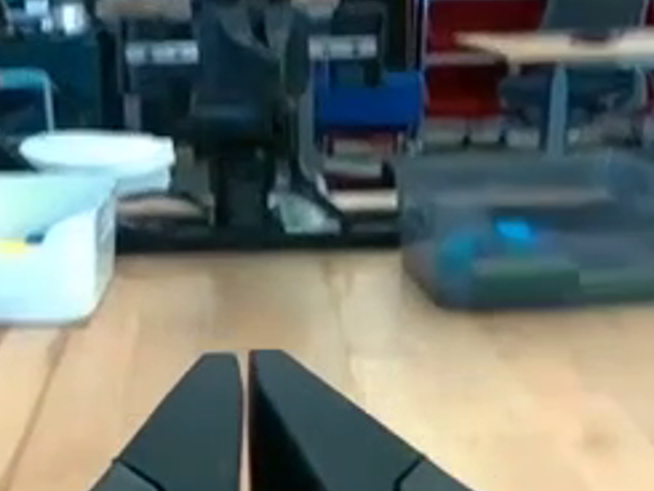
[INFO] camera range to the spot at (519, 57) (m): 3.190
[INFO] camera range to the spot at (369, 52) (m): 0.614
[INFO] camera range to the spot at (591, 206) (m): 0.738
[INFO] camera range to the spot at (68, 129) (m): 2.621
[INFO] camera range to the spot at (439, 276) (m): 0.653
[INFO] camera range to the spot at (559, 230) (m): 0.709
